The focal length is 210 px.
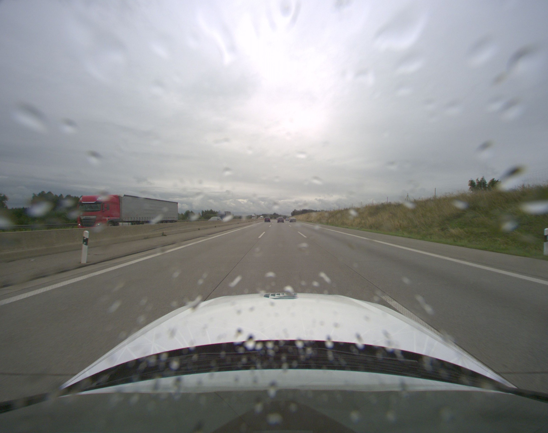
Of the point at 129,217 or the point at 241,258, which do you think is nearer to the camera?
the point at 241,258

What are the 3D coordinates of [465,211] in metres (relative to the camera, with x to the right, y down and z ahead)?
(15.01, -0.33, 16.42)

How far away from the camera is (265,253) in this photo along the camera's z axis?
854 cm

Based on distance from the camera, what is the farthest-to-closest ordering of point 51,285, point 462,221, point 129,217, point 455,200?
point 129,217, point 455,200, point 462,221, point 51,285

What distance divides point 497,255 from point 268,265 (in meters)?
8.63

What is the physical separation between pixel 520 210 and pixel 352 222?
2255 centimetres

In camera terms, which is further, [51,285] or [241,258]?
[241,258]

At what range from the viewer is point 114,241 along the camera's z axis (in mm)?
10577

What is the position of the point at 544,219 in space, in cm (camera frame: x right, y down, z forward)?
(1440, 23, 1106)

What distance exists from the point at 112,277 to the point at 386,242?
1224 centimetres

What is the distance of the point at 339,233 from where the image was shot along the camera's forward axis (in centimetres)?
1768

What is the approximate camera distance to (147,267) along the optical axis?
21.0 ft

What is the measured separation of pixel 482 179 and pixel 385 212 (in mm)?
10387

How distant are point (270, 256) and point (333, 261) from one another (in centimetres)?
231

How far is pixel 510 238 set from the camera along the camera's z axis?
10.4 meters

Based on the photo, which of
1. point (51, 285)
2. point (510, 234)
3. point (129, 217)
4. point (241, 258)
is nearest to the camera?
point (51, 285)

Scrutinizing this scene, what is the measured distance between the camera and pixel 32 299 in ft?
13.0

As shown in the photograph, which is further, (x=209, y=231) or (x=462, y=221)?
(x=209, y=231)

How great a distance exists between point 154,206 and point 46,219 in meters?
39.5

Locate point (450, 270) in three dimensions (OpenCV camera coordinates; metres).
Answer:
(4.71, 1.49, 5.58)

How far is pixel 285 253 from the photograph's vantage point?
858 centimetres

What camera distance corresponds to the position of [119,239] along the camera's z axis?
11063mm

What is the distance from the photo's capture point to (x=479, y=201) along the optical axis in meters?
16.1
